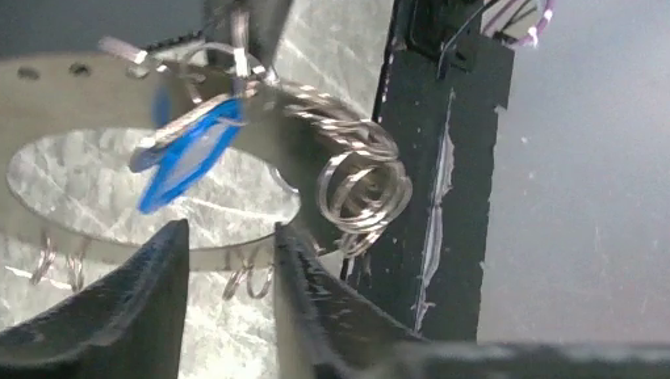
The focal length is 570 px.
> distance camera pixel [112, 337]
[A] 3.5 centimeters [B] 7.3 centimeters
B
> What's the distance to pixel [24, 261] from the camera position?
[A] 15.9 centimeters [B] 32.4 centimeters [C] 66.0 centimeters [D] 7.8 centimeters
B
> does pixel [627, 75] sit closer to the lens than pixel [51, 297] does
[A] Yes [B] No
B
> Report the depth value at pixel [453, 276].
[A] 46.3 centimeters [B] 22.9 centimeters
A
